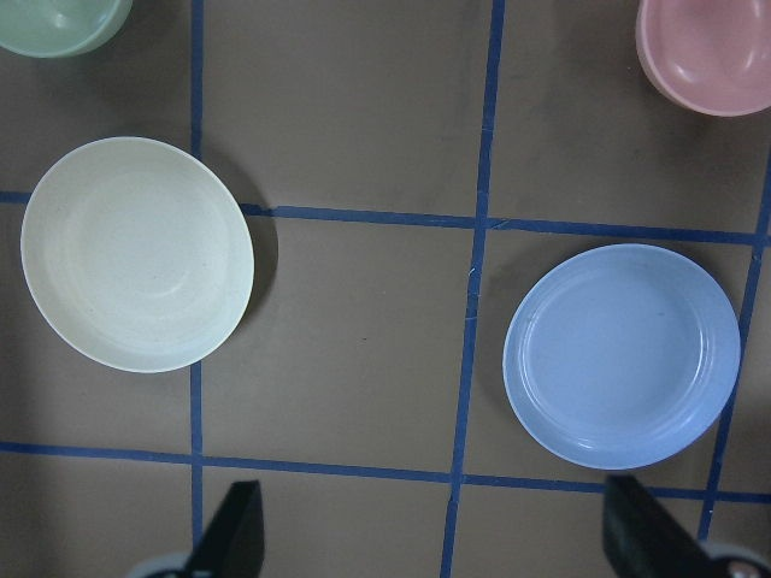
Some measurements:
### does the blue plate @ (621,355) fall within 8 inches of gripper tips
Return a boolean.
false

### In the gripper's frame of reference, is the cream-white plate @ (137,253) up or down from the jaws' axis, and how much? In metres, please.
For the arm to point straight at the cream-white plate @ (137,253), its up/down shift in the tool frame is 0.052 metres up.

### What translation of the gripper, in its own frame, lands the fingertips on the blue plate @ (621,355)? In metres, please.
The fingertips will meet the blue plate @ (621,355) after a gripper-frame move of 0.195 metres right, 0.039 metres down and 0.338 metres forward.

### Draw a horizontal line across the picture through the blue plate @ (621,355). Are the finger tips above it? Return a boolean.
False.

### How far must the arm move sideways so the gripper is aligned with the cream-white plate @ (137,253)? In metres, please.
In the left-right direction, the cream-white plate @ (137,253) is displaced from the claw by 0.233 metres left.

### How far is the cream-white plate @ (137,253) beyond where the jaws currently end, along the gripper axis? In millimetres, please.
Depth-wise, along the approach, the cream-white plate @ (137,253) lies in front of the fingers by 340 millimetres.

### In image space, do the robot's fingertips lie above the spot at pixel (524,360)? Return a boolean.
False.

